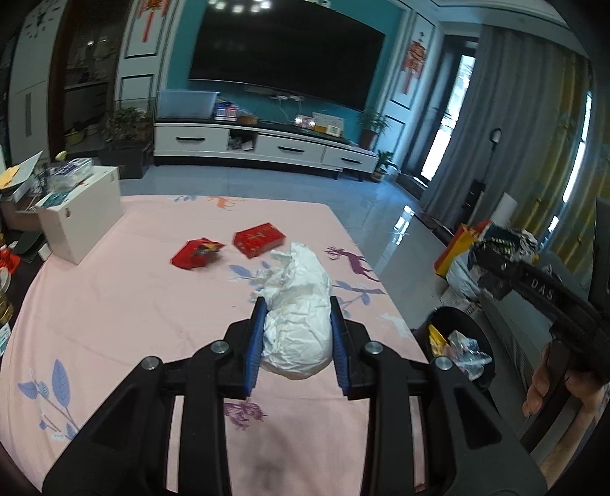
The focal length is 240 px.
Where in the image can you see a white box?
[81, 214]

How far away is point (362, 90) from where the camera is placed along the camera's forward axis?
6.281 ft

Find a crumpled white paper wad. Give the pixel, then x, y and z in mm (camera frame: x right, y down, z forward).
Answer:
(299, 313), at (1, 31, 104)

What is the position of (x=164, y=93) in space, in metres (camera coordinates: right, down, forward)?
(-1.054, -1.218, 1.362)

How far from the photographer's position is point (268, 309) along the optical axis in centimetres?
11.2

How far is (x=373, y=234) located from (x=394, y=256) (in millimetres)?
227

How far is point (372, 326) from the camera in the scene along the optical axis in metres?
0.37

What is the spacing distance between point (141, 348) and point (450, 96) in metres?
3.42

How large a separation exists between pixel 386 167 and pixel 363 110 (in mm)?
771

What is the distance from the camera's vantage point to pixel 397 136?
7.811 ft

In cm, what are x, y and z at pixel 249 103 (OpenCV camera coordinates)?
(-40.7, -126.3, 177.5)

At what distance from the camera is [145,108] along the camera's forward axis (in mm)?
1494

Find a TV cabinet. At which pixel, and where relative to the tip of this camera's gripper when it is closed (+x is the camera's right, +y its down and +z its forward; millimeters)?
[262, 147], offset (-274, -853, 1687)

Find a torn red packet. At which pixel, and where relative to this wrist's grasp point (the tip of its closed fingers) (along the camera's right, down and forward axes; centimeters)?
(196, 253), offset (-16.2, -2.3, 22.7)

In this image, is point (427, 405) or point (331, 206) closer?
point (427, 405)

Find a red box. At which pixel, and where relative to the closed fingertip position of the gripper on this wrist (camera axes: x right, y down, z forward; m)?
(259, 239), offset (-0.071, -0.049, 0.322)

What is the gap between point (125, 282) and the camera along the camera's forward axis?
1.018 feet

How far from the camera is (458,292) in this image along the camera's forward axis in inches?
39.11

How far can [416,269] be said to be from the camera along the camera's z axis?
1.33 metres

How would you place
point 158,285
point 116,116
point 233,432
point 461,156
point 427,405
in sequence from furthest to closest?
point 461,156
point 116,116
point 158,285
point 233,432
point 427,405

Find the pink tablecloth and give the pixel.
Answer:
[133,305]

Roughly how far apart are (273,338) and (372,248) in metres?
1.37
